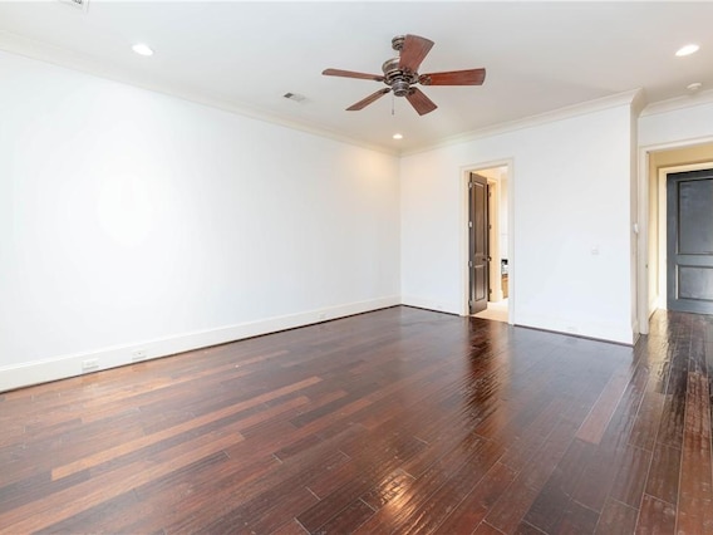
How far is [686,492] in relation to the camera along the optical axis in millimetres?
1702

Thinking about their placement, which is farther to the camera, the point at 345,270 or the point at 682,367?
the point at 345,270

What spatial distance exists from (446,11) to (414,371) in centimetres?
304

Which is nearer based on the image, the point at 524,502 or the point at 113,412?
the point at 524,502

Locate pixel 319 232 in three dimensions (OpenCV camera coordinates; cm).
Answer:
(-56, -53, 549)

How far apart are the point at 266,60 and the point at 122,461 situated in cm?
341

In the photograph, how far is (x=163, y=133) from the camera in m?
3.98

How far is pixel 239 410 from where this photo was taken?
2.75 m

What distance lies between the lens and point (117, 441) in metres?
2.38

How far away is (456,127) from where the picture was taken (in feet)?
17.2

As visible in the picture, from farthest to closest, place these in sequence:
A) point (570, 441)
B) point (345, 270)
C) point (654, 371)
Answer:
point (345, 270) > point (654, 371) > point (570, 441)

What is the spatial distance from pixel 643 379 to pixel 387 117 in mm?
4150

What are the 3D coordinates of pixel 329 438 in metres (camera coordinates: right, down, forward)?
(-0.17, 1.11, 2.31)

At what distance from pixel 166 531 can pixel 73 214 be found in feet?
10.2

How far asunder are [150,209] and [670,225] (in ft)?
25.9

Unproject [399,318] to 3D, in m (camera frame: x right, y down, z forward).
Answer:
(0.72, 0.83, 5.72)

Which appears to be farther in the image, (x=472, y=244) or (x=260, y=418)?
(x=472, y=244)

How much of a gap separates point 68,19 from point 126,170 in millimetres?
1286

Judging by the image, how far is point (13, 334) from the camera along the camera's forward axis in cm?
325

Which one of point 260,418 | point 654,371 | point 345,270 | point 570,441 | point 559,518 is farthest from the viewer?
point 345,270

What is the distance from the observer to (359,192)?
605 cm

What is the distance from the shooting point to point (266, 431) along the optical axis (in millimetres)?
2430

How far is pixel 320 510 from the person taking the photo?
5.57 feet
